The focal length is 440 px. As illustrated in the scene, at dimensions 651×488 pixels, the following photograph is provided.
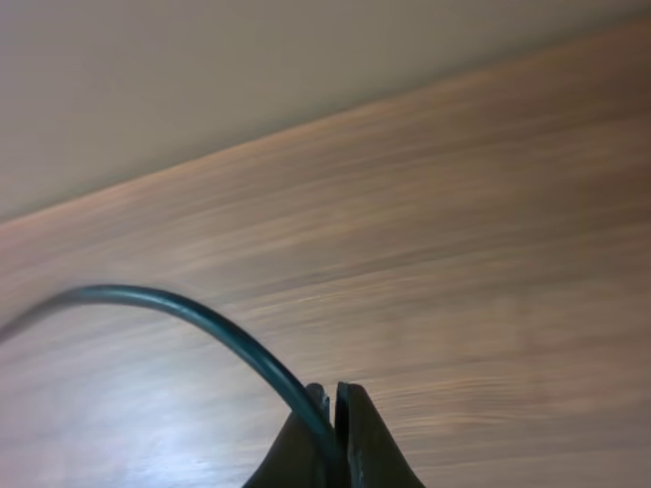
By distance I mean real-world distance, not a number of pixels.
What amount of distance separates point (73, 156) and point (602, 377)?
2.127 ft

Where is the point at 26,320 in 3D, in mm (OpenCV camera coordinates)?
(-368, 94, 548)

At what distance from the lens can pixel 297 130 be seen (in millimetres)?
562

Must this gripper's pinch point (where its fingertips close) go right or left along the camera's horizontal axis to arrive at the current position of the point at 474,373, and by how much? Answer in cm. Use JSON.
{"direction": "right", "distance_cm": 11.7}

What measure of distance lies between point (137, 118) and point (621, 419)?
58.3 centimetres

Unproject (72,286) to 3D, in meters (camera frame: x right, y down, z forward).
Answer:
(-0.314, 0.053, 0.552)

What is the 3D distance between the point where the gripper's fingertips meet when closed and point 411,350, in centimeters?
29.5

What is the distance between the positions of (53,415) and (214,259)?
9.05 inches

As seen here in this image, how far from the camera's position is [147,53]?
481mm

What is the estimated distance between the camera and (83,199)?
2.088 ft

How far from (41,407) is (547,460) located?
0.491 m

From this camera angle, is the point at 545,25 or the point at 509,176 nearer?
the point at 509,176

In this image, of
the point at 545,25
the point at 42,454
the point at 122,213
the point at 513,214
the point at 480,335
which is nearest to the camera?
the point at 480,335

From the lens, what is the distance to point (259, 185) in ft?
1.755

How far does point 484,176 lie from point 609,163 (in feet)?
0.366

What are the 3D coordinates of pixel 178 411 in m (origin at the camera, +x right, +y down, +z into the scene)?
(-0.139, 0.159, 0.419)

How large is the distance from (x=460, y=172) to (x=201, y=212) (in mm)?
308

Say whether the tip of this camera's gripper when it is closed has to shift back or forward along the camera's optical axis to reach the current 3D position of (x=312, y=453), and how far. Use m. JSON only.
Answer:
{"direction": "back", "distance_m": 0.030}

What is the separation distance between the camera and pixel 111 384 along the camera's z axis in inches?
18.10

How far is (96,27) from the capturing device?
0.452m

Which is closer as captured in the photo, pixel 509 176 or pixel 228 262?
pixel 509 176

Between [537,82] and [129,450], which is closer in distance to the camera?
[129,450]

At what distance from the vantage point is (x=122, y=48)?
47.4cm

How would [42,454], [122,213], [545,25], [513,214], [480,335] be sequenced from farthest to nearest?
[122,213] > [545,25] > [42,454] > [513,214] > [480,335]

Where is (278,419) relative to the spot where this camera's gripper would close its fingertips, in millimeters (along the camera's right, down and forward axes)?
(-43, 119, 289)

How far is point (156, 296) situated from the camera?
1.633 feet

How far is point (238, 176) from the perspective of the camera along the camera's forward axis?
555 mm
